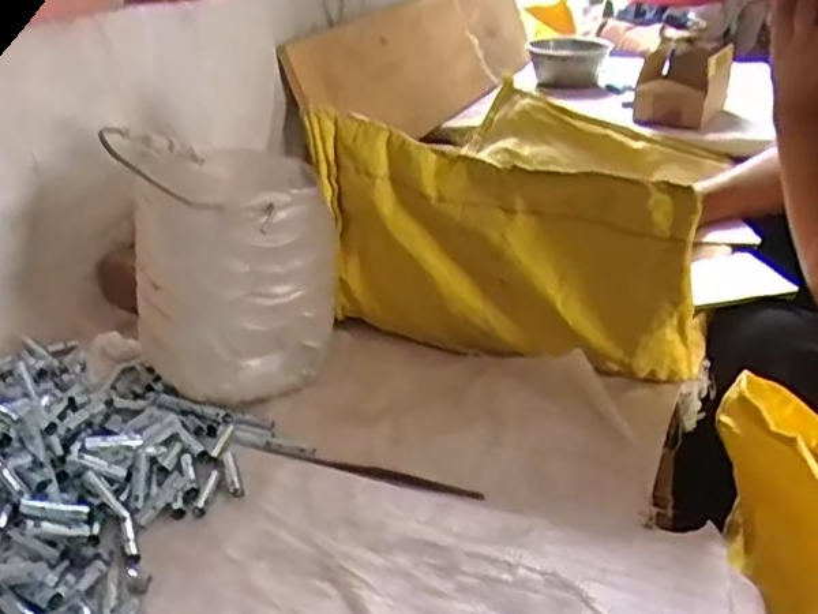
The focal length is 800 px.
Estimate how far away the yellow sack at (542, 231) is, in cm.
67.7
